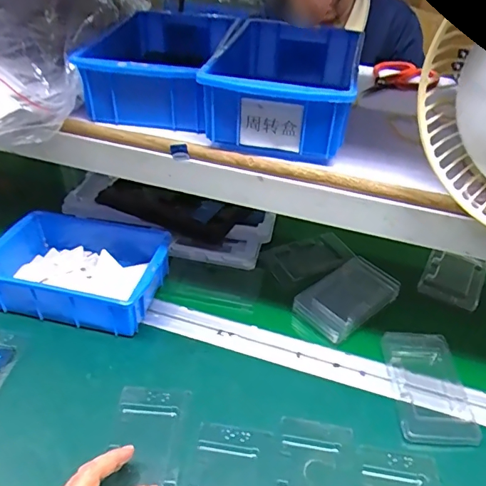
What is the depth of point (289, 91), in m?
0.424
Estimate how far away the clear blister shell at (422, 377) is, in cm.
49.9
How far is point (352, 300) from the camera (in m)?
0.567
